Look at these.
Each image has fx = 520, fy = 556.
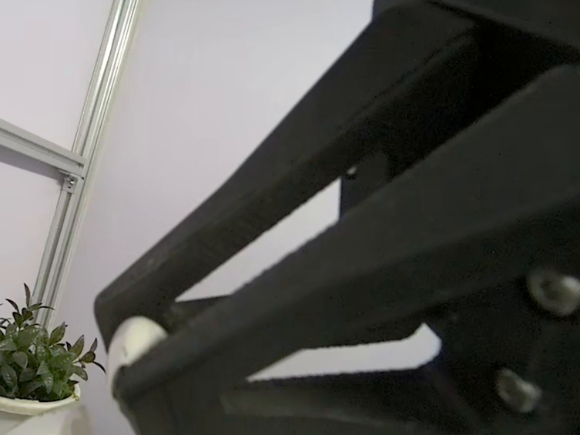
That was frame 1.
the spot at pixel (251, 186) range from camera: 4 inches
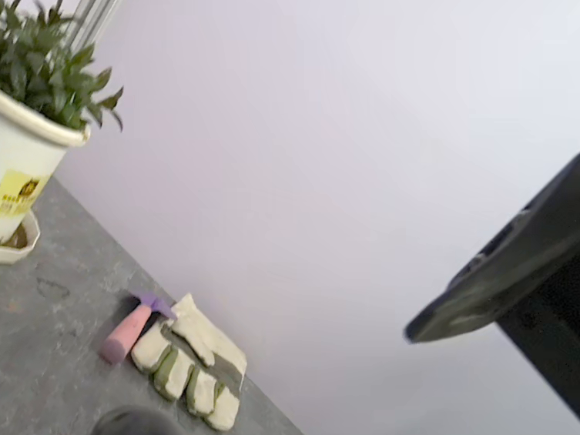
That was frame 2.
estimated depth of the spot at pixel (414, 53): 29 inches
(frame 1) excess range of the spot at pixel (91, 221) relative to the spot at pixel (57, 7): 5 inches
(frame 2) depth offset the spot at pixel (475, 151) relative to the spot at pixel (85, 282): 7 inches
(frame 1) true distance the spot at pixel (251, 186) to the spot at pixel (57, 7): 30 inches
